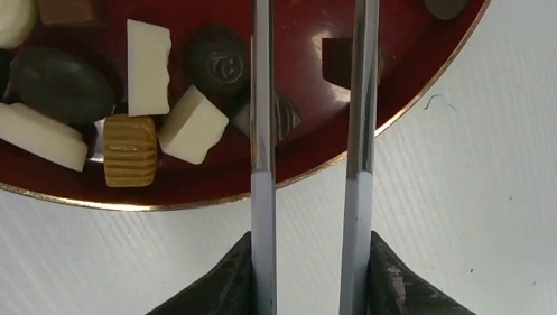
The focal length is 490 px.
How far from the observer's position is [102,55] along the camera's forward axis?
0.676 feet

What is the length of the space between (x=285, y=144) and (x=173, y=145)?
0.176 feet

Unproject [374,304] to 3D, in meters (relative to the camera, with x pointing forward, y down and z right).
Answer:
(0.100, 0.031, 0.020)

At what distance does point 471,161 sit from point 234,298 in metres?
0.193

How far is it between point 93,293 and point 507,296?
23.0cm

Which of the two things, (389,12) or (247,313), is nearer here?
(247,313)

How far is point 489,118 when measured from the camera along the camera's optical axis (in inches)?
9.65

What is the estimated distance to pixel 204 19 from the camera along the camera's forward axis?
0.208 meters

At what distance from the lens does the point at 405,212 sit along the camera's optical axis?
251 mm

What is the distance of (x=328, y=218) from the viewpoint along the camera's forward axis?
0.245m

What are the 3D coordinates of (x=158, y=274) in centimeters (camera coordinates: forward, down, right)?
(23.7, 5.7, -5.7)

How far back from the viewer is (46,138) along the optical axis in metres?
0.188

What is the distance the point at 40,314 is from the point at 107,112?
108 millimetres

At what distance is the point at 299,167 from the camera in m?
0.210

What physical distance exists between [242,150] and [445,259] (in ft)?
0.431

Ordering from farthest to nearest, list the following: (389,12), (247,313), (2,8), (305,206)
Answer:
(305,206) → (389,12) → (2,8) → (247,313)

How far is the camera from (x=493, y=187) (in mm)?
256

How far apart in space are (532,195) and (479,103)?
0.219 feet

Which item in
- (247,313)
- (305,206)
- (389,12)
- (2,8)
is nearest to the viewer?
(247,313)

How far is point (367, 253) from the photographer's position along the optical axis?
0.377 ft

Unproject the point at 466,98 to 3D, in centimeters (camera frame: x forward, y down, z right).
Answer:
(24.0, -3.0, 9.6)

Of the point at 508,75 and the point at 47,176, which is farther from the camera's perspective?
the point at 508,75
